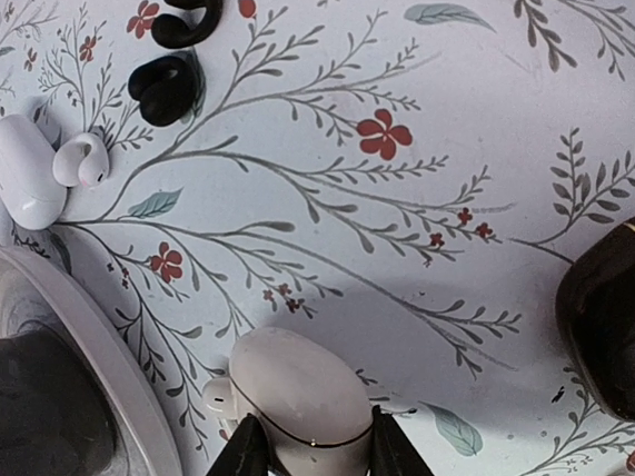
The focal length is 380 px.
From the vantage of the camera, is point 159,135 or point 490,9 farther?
point 159,135

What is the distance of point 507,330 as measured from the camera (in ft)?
0.315

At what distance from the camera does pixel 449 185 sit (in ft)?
0.314

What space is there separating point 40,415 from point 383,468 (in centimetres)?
13.8

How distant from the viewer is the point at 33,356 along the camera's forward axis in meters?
0.132

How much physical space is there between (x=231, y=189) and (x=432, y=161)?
61 mm

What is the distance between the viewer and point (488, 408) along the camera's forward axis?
0.101 meters

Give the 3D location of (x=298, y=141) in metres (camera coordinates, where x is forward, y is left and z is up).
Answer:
(0.108, 0.005, 0.028)

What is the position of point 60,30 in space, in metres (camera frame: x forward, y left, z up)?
(0.137, 0.126, 0.102)

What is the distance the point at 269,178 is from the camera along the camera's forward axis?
113 mm

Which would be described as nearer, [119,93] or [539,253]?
[539,253]

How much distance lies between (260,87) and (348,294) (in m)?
0.068

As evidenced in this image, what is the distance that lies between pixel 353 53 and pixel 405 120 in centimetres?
2.4

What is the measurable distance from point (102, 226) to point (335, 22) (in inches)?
4.68

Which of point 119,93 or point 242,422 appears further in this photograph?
point 119,93

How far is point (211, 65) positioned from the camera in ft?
0.371

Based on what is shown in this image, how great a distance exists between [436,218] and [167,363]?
11.6cm

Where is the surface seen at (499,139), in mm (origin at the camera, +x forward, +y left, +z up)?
(89, -48, 26)

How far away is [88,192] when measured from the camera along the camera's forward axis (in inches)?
5.58

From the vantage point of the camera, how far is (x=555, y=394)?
0.093 metres

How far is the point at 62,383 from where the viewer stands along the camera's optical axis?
5.23 inches
